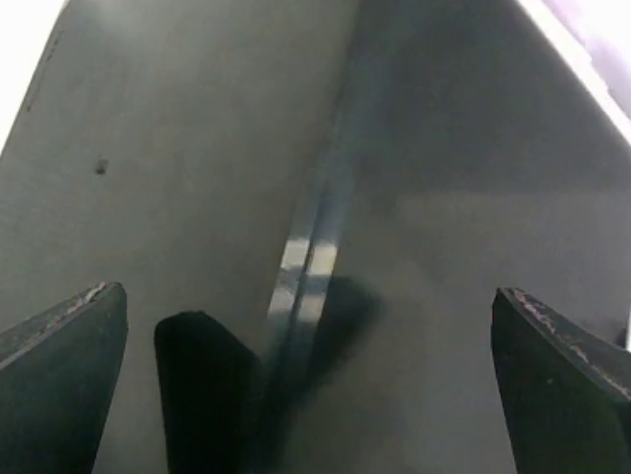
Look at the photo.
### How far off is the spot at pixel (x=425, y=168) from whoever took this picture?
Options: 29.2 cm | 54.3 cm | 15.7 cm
15.7 cm

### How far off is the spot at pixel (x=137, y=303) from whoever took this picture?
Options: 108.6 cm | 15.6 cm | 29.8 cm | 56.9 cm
15.6 cm

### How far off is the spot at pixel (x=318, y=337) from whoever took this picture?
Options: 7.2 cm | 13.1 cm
13.1 cm

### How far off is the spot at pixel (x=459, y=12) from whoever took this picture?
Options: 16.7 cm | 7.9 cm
16.7 cm

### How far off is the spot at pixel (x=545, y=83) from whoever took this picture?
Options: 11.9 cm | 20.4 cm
20.4 cm

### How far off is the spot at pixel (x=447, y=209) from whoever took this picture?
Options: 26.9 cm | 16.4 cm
16.4 cm

